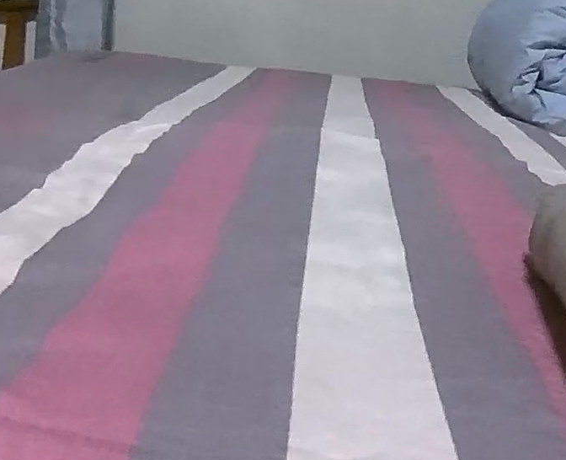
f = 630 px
Hey, which is nearer the camera, the point at 26,93 or the striped bedsheet at pixel 168,296?
Of the point at 26,93 and the striped bedsheet at pixel 168,296, nearest the camera position is the striped bedsheet at pixel 168,296.
what is distance between the point at 82,27 and the point at 403,122
The distance of the point at 82,27 from the point at 403,122 is about 110.0 centimeters.
Report the depth difference of the point at 82,27 with respect to the point at 403,122.
Seen from the camera, the point at 82,27 lies further off than the point at 403,122 by about 78.8 centimeters.
From this vantage point, how far off is the point at 373,6?
The depth at the point at 373,6 is 160.4 centimeters.
Pick the farther one: the point at 375,68 or the point at 532,20.
Between the point at 375,68 and the point at 532,20, the greater distance from the camera belongs to the point at 375,68.
Depth estimate for the point at 331,18, please.
The point at 331,18 is at a depth of 161.5 centimeters.
